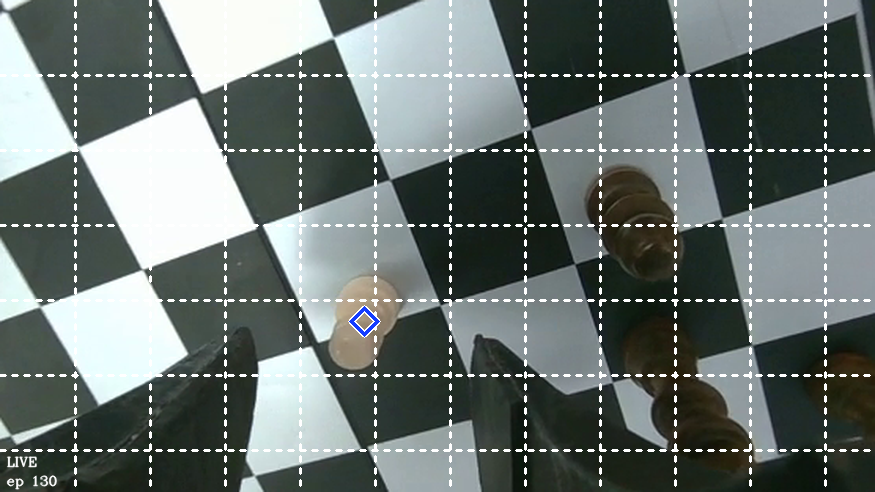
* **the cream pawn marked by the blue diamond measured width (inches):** 0.6
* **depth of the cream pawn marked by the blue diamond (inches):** 6.4
